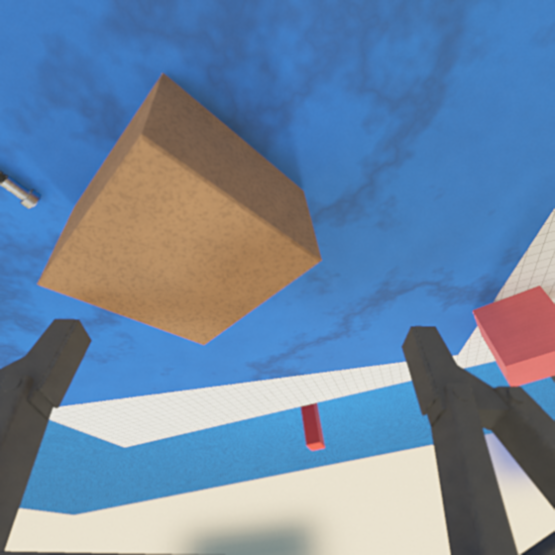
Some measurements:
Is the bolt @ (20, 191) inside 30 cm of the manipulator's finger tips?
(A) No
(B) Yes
B
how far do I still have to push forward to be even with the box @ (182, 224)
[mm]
16 mm
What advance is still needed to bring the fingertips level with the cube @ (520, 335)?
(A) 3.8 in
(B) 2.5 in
B
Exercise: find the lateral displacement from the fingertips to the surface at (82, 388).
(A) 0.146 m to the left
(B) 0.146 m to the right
A
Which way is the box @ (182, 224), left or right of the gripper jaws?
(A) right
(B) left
B
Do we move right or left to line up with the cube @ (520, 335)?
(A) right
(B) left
A
